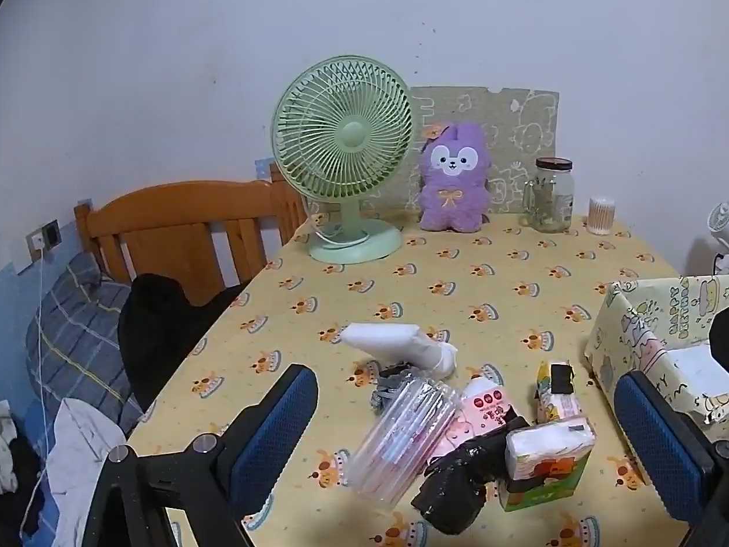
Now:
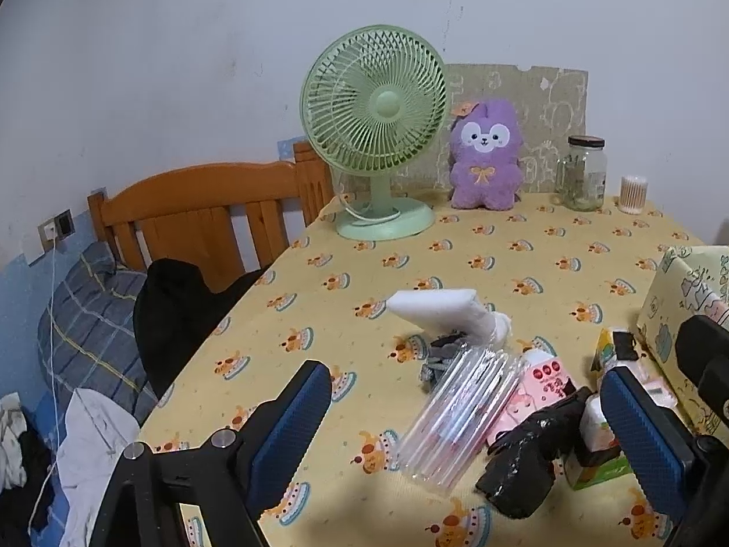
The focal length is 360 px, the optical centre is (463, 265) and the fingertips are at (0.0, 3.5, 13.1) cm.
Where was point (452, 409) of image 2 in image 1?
[393, 435]
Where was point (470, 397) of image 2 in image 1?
[409, 424]
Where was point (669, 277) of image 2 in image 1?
[611, 312]
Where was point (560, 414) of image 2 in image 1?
[490, 444]
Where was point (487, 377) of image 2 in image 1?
[425, 408]
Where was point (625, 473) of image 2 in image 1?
[556, 499]
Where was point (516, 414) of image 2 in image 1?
[455, 439]
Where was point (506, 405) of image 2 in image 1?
[445, 432]
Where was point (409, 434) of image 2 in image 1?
[358, 454]
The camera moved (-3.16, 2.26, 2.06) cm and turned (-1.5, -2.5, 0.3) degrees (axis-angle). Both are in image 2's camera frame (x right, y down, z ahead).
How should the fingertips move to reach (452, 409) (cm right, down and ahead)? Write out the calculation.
Match in image 1: (393, 435)
Lens distortion: too large to triangulate
Depth ≈ 21.6 cm
Right of the camera ≈ -0.7 cm
Down from the camera ≈ 9.2 cm
Offset = (right, down, depth) - fingertips = (-0.7, 9.2, 21.6) - (0.0, 3.5, 13.1) = (-0.7, 5.7, 8.5) cm
Between the fingers? no
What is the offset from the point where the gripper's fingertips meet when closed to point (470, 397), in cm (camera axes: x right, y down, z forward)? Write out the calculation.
Match in image 1: (409, 424)
Lens distortion: too large to triangulate
Depth ≈ 22.2 cm
Right of the camera ≈ 0.4 cm
Down from the camera ≈ 8.5 cm
Offset = (right, down, depth) - fingertips = (0.4, 8.5, 22.2) - (0.0, 3.5, 13.1) = (0.4, 5.0, 9.1) cm
Between the fingers? no
